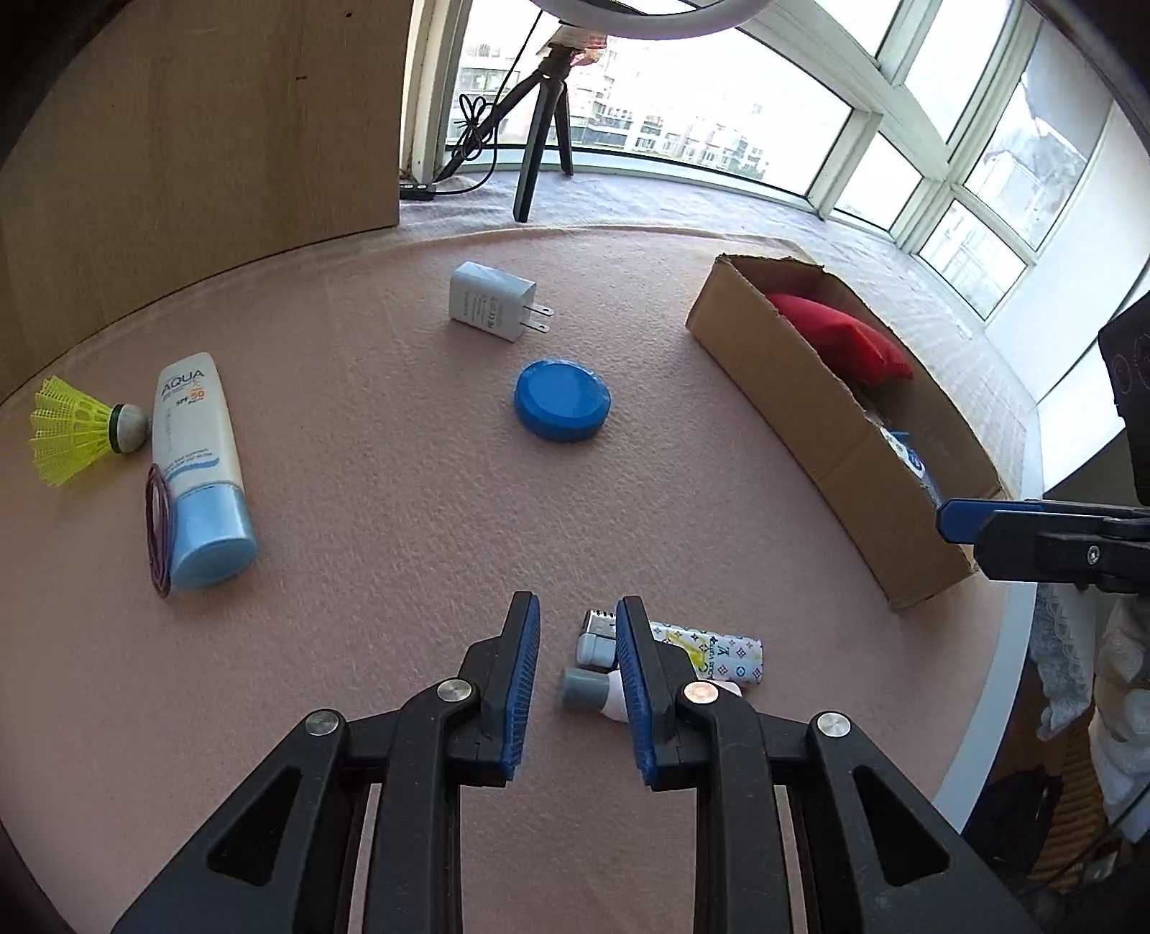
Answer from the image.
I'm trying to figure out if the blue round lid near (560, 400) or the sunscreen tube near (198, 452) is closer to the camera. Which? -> sunscreen tube
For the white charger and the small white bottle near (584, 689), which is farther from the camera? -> white charger
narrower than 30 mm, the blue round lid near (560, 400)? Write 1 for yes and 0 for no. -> 0
